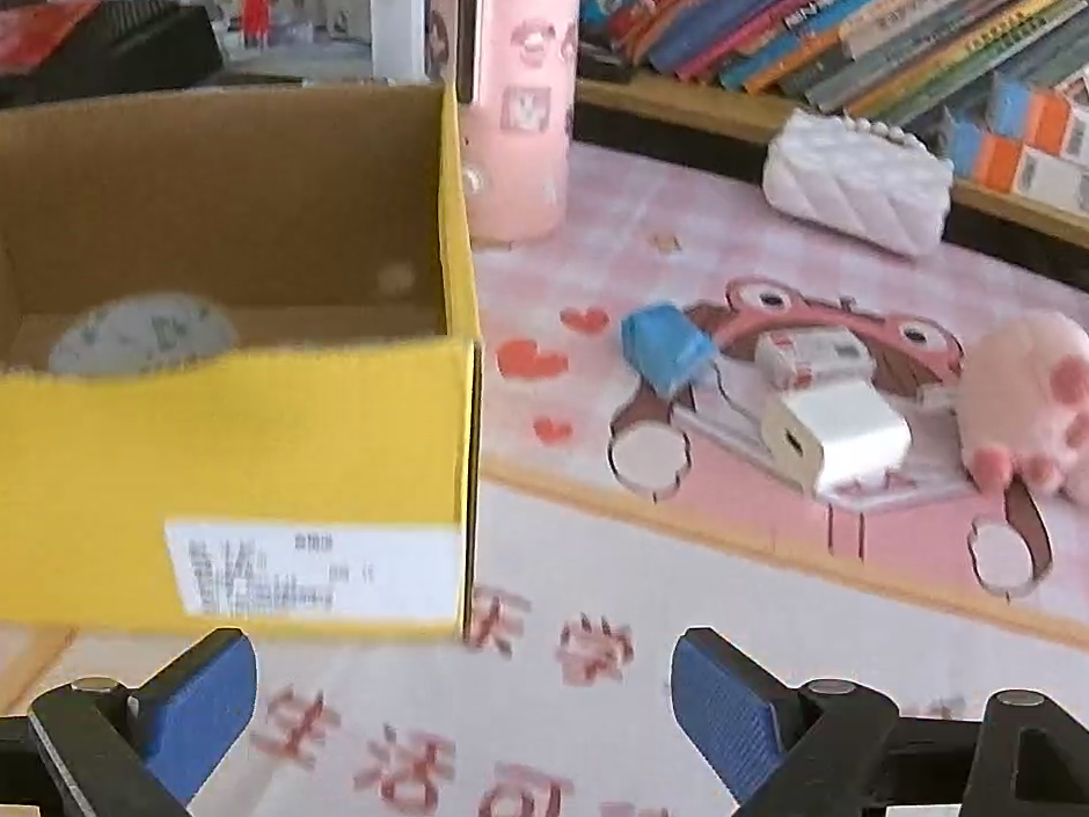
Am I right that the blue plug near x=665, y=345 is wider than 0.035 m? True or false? true
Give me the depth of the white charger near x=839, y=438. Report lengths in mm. 323 mm
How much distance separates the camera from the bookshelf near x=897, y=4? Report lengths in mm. 532 mm
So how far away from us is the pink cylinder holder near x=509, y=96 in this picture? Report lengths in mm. 432 mm
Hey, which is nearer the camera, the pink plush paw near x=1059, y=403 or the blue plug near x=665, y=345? the pink plush paw
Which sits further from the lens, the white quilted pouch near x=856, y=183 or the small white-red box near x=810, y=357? the white quilted pouch
